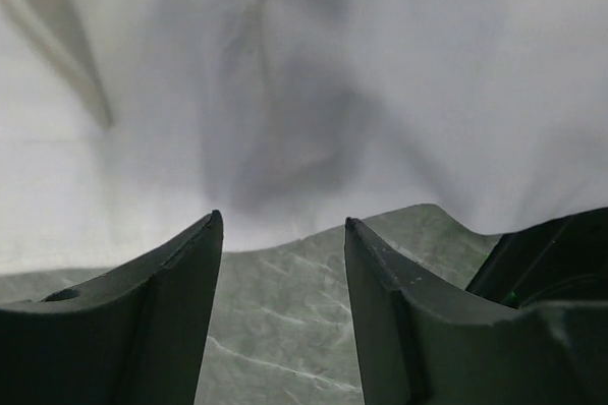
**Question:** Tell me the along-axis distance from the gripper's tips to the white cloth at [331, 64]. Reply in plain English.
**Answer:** Something like 3.7 centimetres.

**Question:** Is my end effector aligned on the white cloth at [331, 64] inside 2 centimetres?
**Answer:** No.

